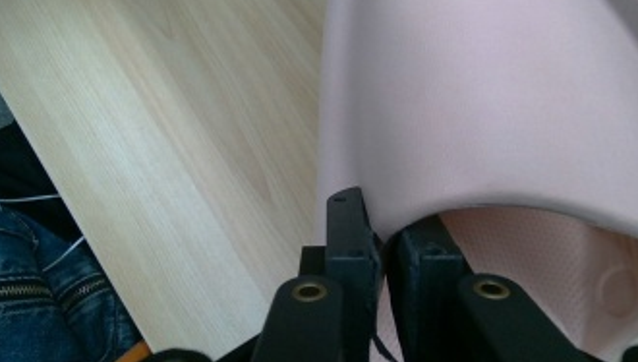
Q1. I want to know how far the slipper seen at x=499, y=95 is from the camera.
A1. 88mm

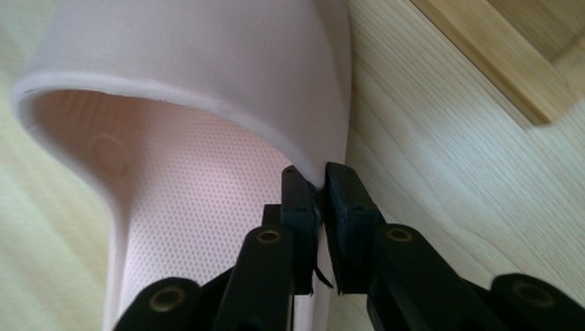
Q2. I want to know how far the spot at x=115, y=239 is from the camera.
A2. 143mm

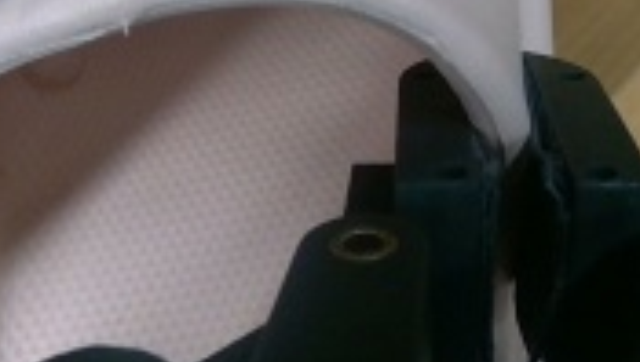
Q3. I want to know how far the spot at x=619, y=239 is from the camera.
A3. 81mm

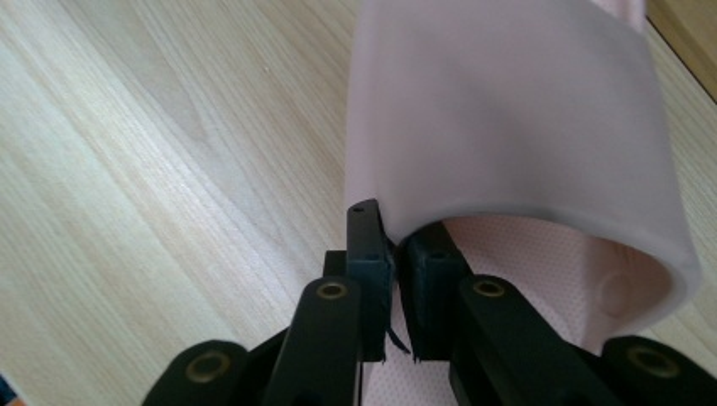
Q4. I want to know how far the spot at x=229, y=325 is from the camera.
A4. 151mm

